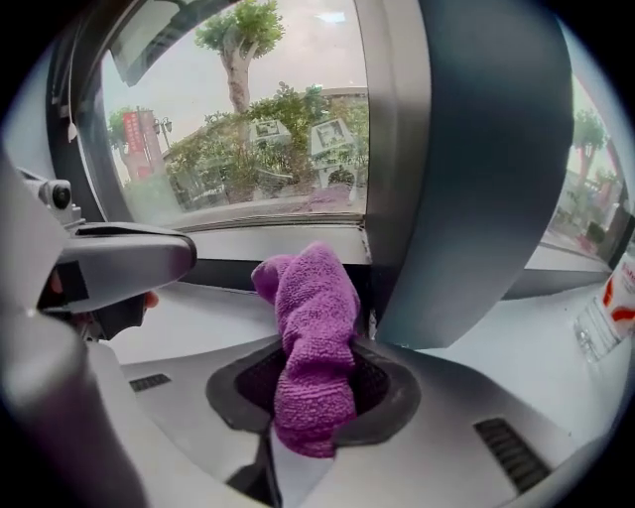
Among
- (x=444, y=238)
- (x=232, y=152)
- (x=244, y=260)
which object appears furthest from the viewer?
(x=232, y=152)

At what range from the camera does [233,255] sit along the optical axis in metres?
0.132

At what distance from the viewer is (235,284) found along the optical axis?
15.6cm

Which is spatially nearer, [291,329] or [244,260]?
[291,329]

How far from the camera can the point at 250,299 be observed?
15.2 centimetres

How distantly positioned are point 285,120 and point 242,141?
60 mm

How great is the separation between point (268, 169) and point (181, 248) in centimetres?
14.0

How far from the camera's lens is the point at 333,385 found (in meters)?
0.055

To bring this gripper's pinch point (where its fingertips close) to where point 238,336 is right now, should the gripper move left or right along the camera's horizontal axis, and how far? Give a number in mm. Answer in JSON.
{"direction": "left", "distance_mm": 66}

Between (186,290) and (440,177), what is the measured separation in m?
0.266

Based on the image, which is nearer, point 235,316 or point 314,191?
point 235,316

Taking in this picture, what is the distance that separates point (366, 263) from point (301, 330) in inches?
2.58

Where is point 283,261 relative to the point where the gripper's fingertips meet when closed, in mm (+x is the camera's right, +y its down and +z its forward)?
(-19, -50, 3)

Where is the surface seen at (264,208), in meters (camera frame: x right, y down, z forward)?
(-0.073, -0.066, 0.193)

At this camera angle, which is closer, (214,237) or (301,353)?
(301,353)

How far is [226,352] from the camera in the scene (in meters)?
0.058

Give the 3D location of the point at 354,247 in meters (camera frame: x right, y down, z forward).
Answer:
(0.031, -0.008, 0.123)

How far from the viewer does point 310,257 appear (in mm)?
100

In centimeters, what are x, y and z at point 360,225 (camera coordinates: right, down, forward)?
(4.5, -3.3, 15.3)

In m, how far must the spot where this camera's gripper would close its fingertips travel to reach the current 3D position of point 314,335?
0.044

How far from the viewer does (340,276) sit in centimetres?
9.7

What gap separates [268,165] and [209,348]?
20.9 cm

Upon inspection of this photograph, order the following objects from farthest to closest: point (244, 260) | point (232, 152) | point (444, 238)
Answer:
point (232, 152), point (244, 260), point (444, 238)

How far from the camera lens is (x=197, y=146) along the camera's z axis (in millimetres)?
154

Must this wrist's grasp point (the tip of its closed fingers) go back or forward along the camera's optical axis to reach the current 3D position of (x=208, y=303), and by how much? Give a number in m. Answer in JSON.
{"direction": "forward", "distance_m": 0.044}

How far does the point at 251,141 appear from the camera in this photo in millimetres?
146
